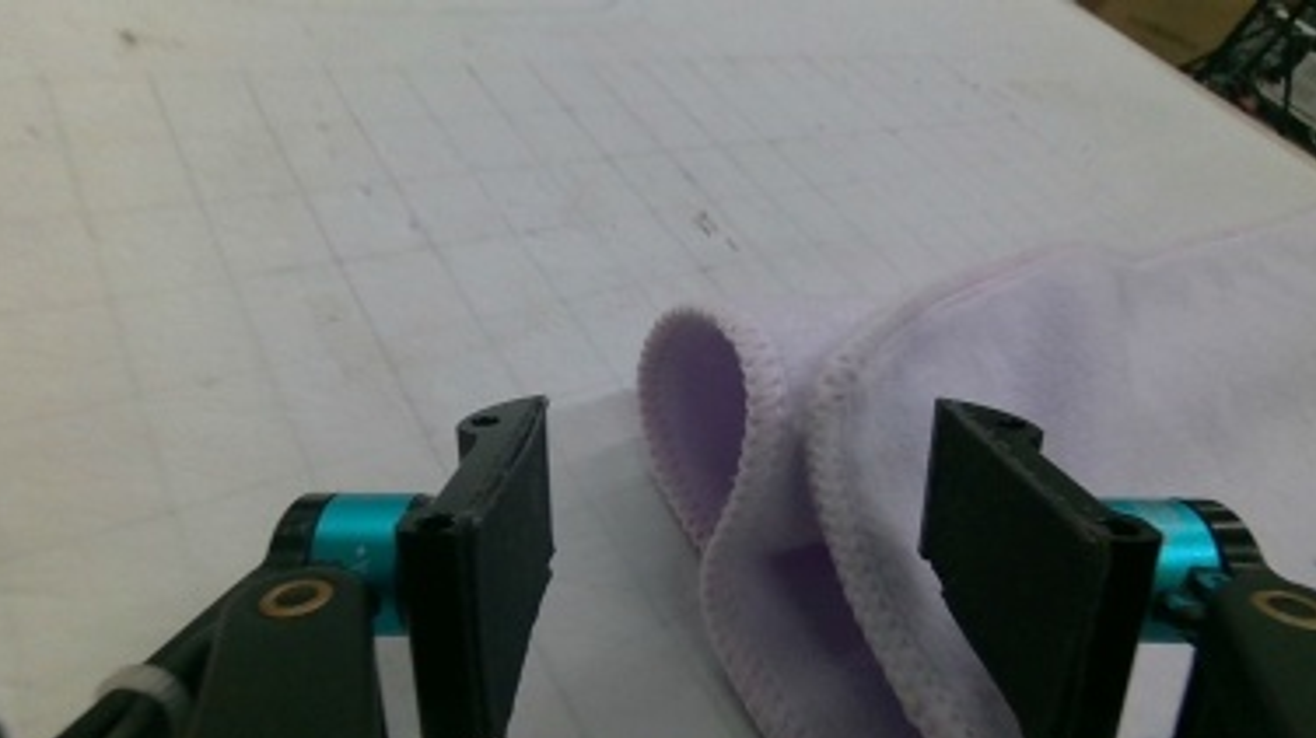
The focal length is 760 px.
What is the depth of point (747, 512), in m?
0.105
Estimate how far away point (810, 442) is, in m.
0.110
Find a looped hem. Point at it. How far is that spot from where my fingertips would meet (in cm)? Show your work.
Where the fingertips would meet: pixel (730, 469), depth ≈ 11.4 cm
Looped hem: pixel (712, 435), depth ≈ 12.9 cm
Ahead = object depth − fingertip depth = 12.9 − 11.4 = 1.5 cm
Right of the fingertips ≈ -0.2 cm
Down from the fingertips ≈ -0.5 cm
Total distance = √(ahead² + right² + down²) = √(1.5² + (-0.2)² + (-0.5)²) = 1.6 cm
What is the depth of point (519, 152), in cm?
19.7
